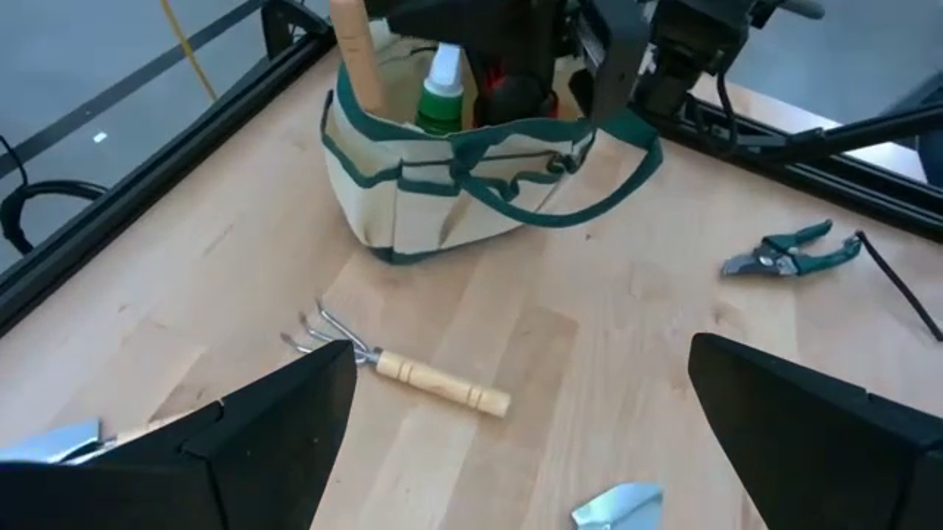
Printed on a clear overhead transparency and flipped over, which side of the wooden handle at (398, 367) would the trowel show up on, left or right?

left

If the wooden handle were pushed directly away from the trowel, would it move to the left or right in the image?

left

